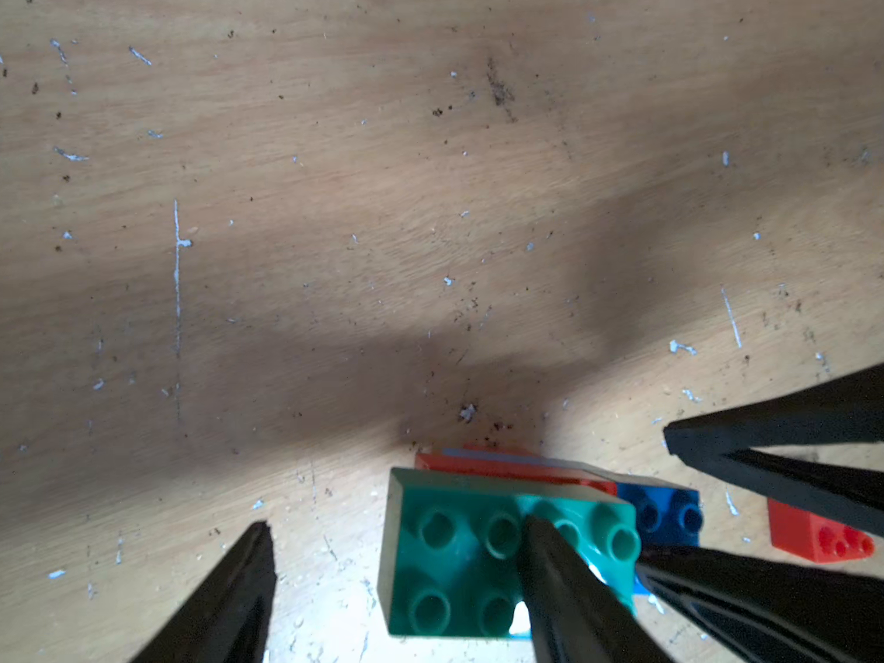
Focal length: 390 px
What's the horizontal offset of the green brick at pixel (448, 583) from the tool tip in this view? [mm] right: 12 millimetres
